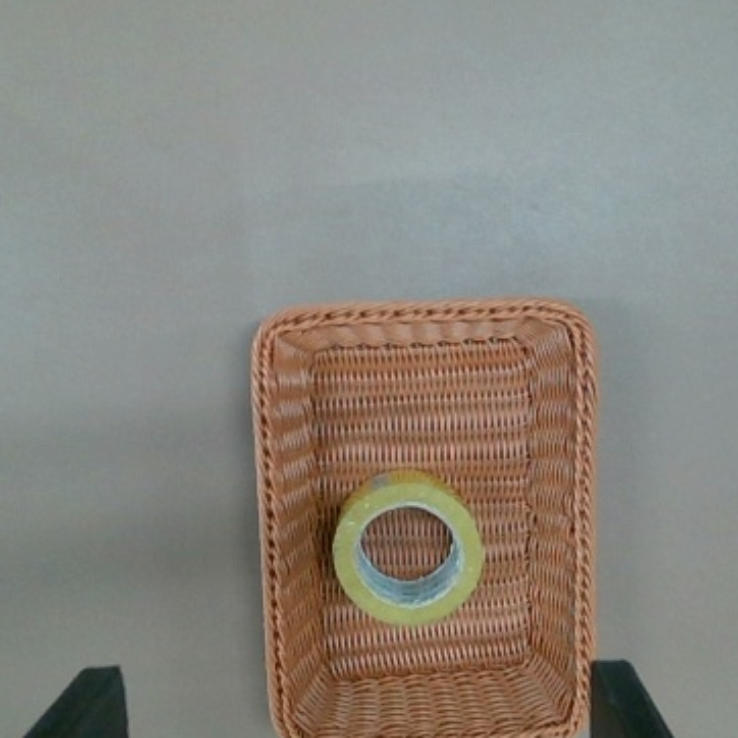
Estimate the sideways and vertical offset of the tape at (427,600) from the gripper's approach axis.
Right 2.7 centimetres, down 14.8 centimetres
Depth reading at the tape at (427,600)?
59.6 centimetres
